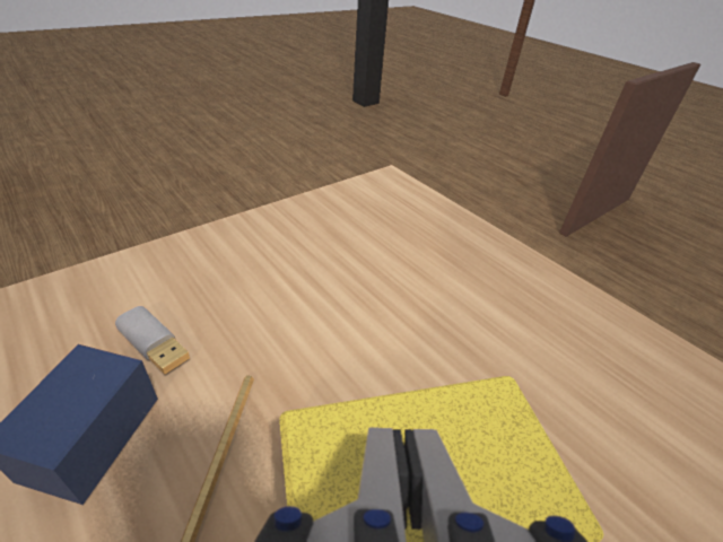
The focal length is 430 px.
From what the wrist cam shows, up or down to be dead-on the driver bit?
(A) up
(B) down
B
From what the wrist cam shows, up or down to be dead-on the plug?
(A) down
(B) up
B
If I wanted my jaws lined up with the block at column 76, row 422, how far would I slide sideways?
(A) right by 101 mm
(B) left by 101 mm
B
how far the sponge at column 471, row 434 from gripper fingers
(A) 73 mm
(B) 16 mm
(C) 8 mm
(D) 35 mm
D
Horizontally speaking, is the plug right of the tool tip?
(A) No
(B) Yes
A
